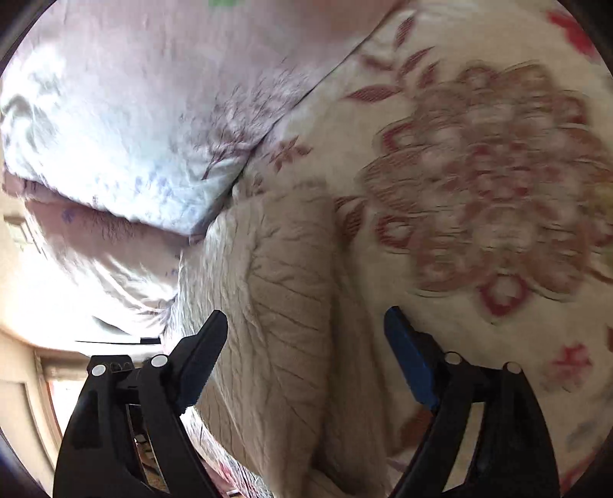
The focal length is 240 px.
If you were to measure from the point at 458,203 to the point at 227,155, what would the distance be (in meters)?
0.193

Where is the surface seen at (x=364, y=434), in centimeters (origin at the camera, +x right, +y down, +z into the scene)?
(3.3, 10.4, 10.1)

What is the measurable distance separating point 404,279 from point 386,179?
0.171ft

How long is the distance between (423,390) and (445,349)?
26 millimetres

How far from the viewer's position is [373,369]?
10.7 centimetres

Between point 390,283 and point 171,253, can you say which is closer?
point 390,283

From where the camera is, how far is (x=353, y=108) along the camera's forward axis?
0.135 metres

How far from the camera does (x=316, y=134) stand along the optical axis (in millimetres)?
159

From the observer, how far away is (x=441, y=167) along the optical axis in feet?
0.303

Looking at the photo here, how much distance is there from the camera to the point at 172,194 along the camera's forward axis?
21.1cm

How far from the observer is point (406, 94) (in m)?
0.106

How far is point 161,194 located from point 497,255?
0.267m

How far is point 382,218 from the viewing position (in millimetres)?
116

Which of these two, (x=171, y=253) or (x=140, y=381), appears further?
(x=171, y=253)

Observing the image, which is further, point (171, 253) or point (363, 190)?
point (171, 253)

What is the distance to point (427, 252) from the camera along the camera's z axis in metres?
0.096

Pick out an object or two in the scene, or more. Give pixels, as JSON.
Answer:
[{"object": "cream cable-knit sweater", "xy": [276, 307]}]

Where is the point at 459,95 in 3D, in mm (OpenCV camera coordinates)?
(79, -79, 81)
